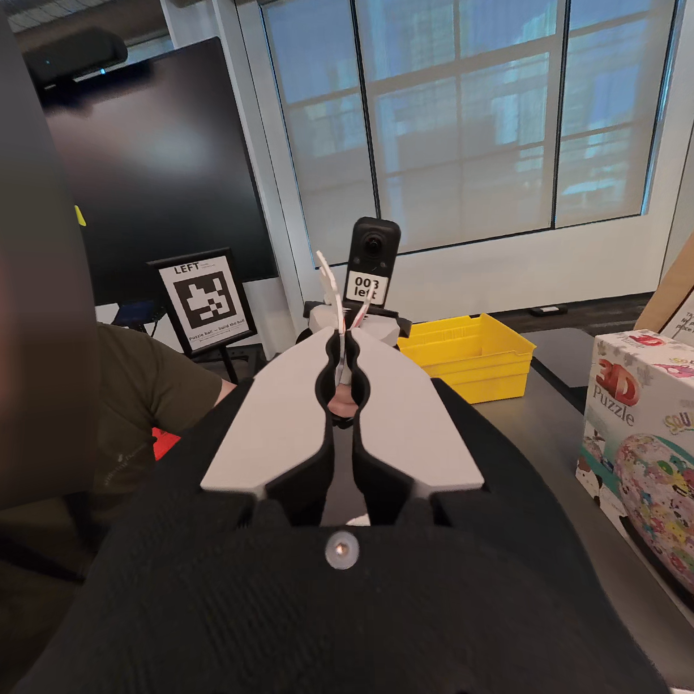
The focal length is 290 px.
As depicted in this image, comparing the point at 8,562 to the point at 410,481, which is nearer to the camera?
the point at 410,481

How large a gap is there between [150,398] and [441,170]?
9.763ft

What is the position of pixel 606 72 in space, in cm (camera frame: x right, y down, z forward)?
(201.0, -212.7, 225.6)

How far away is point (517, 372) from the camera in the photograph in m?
0.500

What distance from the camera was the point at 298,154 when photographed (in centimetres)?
267.2

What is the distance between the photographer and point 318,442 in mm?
74

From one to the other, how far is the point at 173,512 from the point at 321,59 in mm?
3343

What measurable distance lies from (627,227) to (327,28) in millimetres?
3016

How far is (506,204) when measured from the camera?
265.8cm

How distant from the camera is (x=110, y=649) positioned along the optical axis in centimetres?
4.0

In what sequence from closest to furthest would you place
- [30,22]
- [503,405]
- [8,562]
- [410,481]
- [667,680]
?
[410,481]
[667,680]
[8,562]
[503,405]
[30,22]

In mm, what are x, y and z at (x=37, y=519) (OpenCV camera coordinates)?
(-339, 189, 319)

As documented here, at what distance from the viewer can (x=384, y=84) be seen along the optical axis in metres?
2.413

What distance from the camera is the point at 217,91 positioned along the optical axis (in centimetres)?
124.0

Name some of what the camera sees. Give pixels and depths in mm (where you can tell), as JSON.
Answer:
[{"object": "puzzle box", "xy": [642, 432], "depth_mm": 254}, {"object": "yellow bin", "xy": [469, 356]}]

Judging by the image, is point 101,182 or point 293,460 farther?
point 101,182

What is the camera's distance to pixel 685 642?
0.224 meters

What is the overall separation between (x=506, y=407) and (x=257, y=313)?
2.785m
